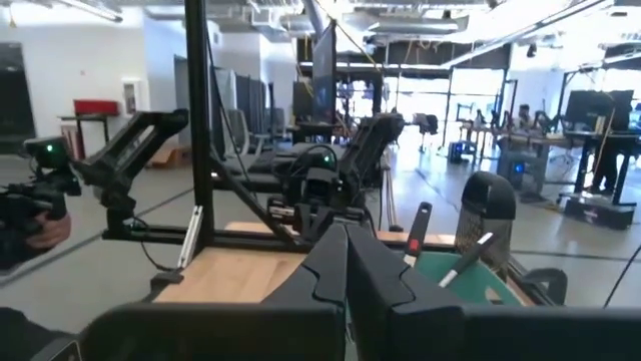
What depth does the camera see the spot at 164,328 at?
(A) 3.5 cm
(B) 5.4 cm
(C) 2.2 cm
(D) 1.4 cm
A

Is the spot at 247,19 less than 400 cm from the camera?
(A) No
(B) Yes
A

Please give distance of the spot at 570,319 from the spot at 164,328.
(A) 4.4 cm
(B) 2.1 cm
A

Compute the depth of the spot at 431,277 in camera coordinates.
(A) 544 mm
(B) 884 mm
A

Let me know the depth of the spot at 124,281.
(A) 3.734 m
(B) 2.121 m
B

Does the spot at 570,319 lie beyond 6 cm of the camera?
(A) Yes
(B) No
B

